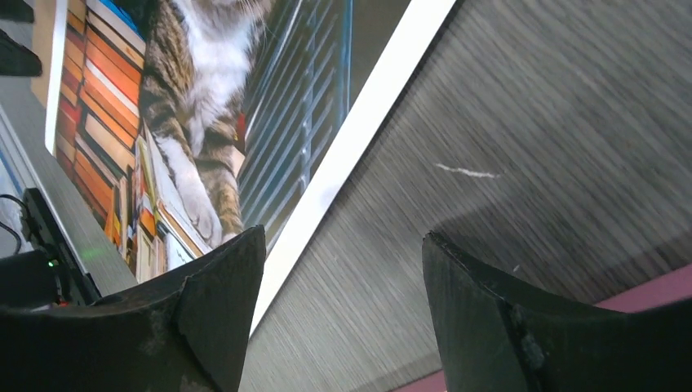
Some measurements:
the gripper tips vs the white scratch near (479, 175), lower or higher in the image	lower
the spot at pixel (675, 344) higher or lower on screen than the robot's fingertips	lower
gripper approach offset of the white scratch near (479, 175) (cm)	0.9
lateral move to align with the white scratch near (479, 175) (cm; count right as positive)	5.3
